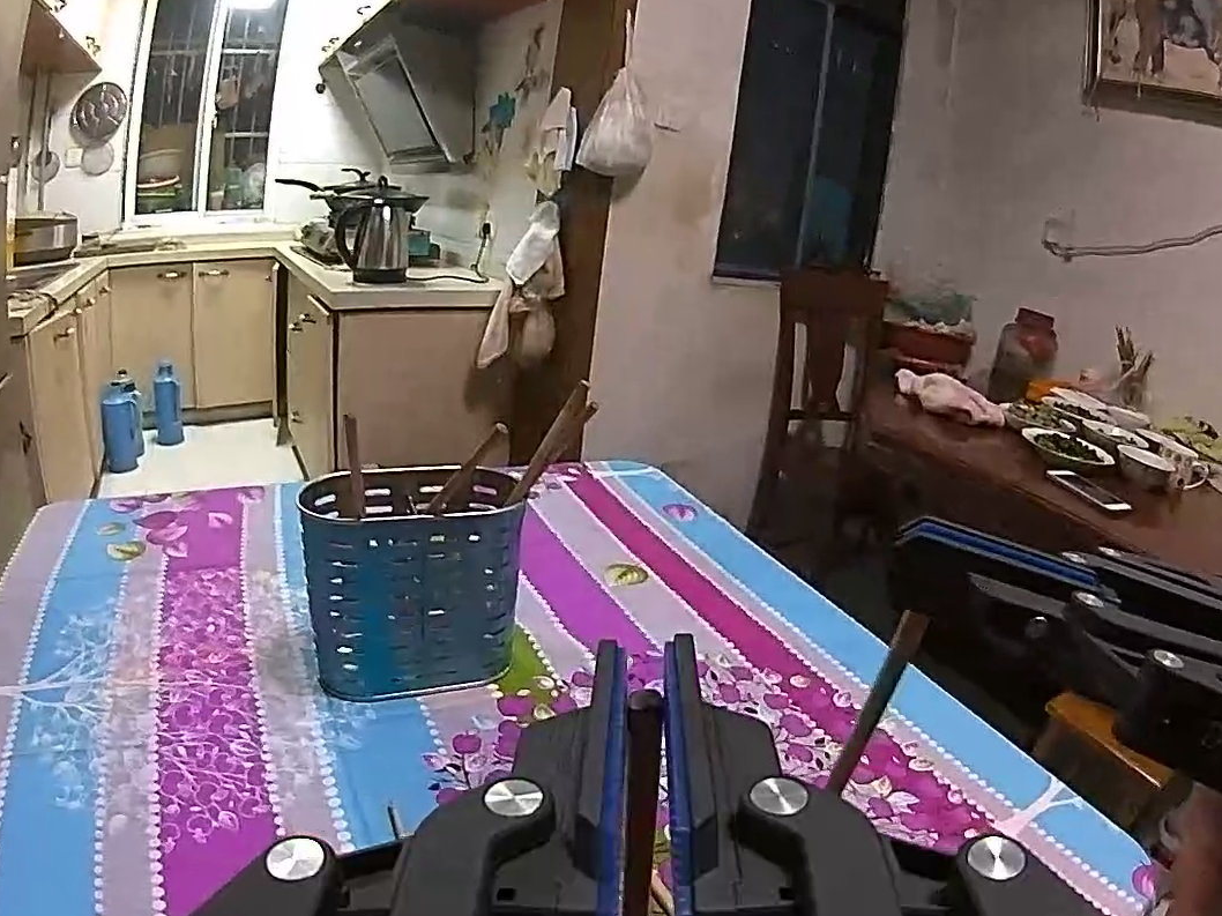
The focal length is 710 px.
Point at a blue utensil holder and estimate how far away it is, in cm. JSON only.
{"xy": [408, 594], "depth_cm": 43.6}
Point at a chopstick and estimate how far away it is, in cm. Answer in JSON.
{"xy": [466, 474], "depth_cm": 48.6}
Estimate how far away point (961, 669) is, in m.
1.59
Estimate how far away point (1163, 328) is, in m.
1.65
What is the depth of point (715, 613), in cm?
62.9
